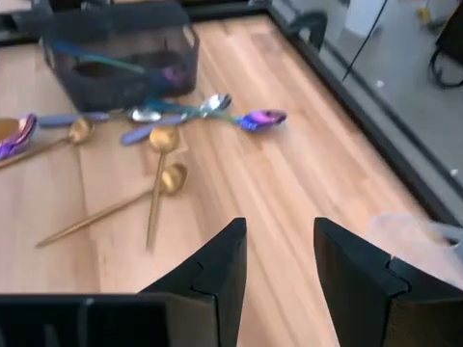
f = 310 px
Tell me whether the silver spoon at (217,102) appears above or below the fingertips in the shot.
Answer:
The silver spoon at (217,102) appears above the fingertips in the shot.
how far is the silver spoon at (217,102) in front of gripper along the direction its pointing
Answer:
About 38.1 cm along the axis.
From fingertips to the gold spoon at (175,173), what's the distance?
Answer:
About 30.1 cm from the gold spoon at (175,173).
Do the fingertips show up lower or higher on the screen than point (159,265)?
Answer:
The fingertips are higher in the image.
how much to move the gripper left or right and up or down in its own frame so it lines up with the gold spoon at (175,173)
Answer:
Shift 11.2 cm to the left and 7.8 cm down.
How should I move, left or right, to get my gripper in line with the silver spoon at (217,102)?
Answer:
I'd say left.
